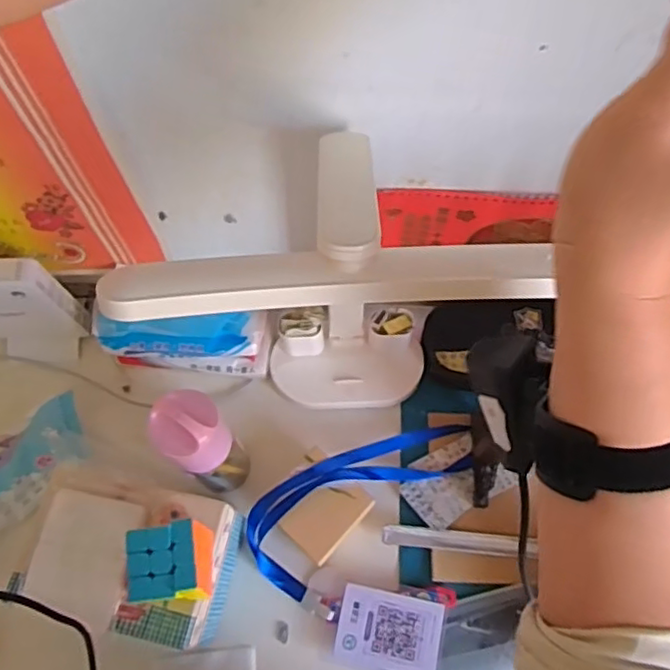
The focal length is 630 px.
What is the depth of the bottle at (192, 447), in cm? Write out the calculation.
Opposite edges: (165, 394), (226, 492)
Actual size ~ 10.8 cm
Size in pixels = sqrt((226 - 165)**2 + (492 - 394)**2) = 115 px
Distance = focal length * actual size / size in pixels = 630 * 10.8 / 115 = 59.2 cm
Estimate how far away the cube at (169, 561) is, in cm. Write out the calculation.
Opposite edges: (125, 561), (213, 561)
Actual size ~ 7.2 cm
Size in pixels = 213 - 125 = 88 px
Distance = focal length * actual size / size in pixels = 630 * 7.2 / 88 = 51.5 cm
